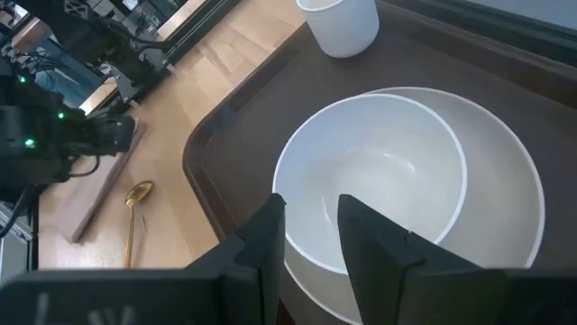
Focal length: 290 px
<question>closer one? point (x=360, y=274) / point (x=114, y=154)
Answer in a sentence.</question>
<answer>Point (x=360, y=274) is closer.</answer>
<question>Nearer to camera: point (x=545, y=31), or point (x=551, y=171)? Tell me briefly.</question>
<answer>Going with point (x=551, y=171).</answer>
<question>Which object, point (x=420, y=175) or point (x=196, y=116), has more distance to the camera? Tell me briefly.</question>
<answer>Probably point (x=196, y=116).</answer>
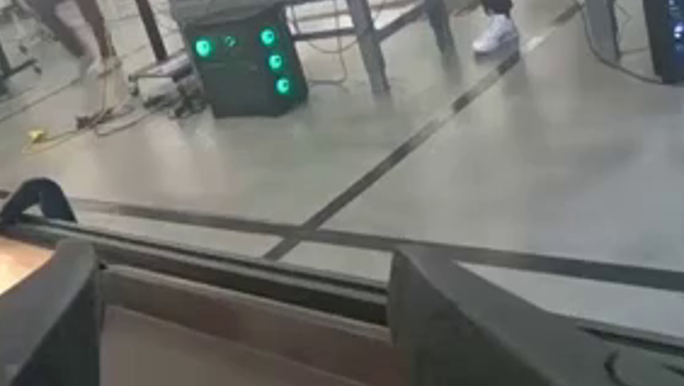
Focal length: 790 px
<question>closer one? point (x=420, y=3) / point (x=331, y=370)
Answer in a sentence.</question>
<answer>Point (x=331, y=370) is closer.</answer>
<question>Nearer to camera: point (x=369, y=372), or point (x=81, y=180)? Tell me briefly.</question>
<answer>Going with point (x=369, y=372).</answer>
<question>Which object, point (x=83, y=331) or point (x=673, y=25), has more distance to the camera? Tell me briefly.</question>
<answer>Probably point (x=673, y=25).</answer>
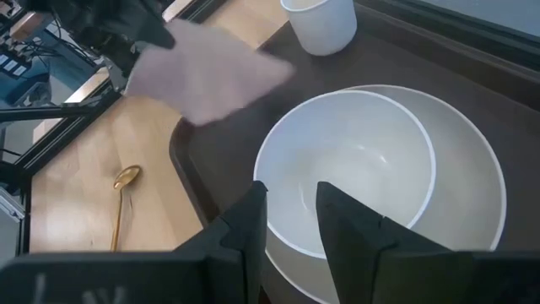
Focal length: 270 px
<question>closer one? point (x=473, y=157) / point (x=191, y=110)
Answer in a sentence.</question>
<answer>Point (x=473, y=157) is closer.</answer>
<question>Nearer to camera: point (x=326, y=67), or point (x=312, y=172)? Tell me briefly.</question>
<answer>Going with point (x=312, y=172).</answer>
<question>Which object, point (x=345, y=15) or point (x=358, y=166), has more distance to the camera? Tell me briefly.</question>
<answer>Probably point (x=345, y=15).</answer>
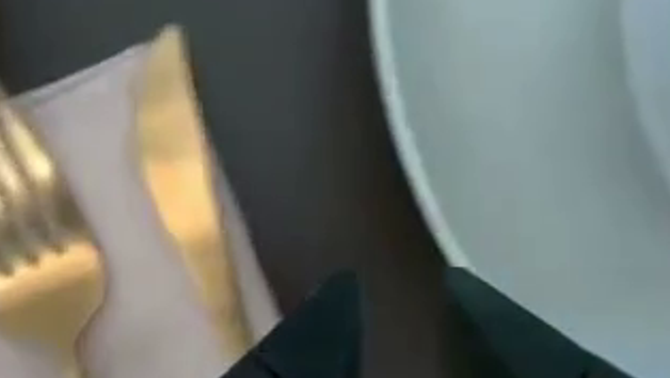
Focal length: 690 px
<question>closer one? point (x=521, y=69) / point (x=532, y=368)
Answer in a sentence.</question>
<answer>Point (x=532, y=368) is closer.</answer>
